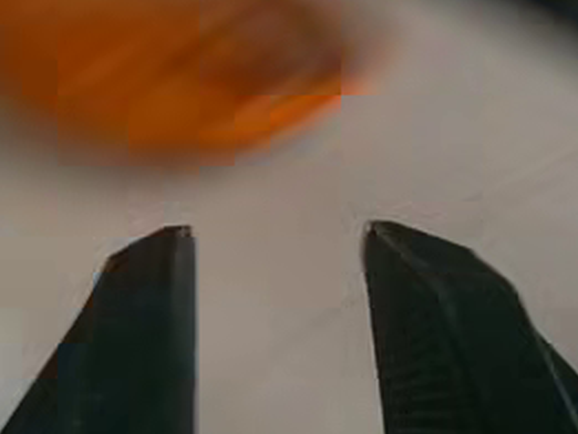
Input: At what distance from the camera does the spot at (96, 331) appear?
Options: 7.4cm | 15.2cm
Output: 7.4cm
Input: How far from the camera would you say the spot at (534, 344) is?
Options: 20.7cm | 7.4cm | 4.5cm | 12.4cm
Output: 7.4cm
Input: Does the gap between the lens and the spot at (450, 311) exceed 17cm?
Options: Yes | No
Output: No
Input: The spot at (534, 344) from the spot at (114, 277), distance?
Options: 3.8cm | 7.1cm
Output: 3.8cm
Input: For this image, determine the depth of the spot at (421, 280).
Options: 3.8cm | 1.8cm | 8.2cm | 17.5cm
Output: 8.2cm
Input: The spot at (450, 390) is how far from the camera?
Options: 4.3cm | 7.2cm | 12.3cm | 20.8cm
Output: 7.2cm
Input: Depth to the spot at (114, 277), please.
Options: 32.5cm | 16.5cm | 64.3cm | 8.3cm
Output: 8.3cm
